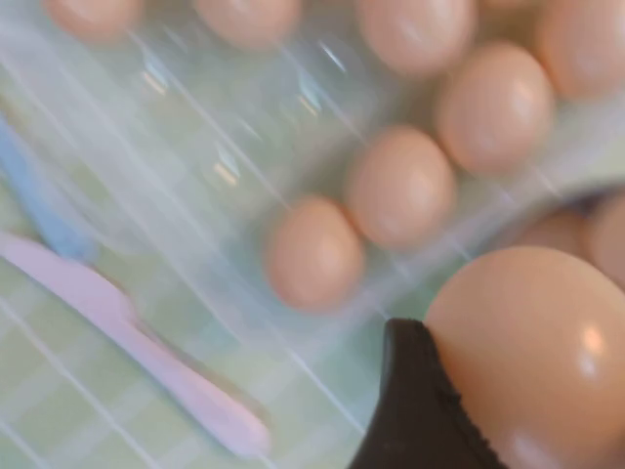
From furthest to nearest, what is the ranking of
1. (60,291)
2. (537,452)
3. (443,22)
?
(60,291) → (443,22) → (537,452)

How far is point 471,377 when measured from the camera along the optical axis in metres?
0.113

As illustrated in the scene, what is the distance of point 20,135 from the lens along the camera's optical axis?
293 millimetres

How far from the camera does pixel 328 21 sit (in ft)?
0.888

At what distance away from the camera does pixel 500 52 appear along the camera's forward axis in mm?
231

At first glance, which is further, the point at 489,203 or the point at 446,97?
the point at 489,203

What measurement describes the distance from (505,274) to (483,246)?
6.43 inches

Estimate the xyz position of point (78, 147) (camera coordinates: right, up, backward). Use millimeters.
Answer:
(-117, 46, -297)

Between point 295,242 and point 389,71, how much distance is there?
92 millimetres

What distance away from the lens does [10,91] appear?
299mm

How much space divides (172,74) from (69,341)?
0.479 ft

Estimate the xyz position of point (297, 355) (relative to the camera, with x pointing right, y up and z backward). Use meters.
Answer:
(-0.008, -0.057, -0.295)

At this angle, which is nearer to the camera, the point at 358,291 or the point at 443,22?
the point at 443,22

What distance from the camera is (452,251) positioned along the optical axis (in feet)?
0.916

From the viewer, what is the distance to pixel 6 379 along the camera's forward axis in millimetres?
317

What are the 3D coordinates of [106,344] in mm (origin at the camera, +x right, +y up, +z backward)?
(-106, -53, -307)

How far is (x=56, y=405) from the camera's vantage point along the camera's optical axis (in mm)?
315

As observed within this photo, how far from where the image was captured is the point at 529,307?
113 mm

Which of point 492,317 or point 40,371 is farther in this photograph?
point 40,371

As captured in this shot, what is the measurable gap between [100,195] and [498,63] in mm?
196

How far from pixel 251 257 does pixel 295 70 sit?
9.1 cm

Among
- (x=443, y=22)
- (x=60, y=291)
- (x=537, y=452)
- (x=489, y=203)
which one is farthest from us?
(x=60, y=291)

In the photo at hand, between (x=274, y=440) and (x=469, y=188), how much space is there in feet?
0.518
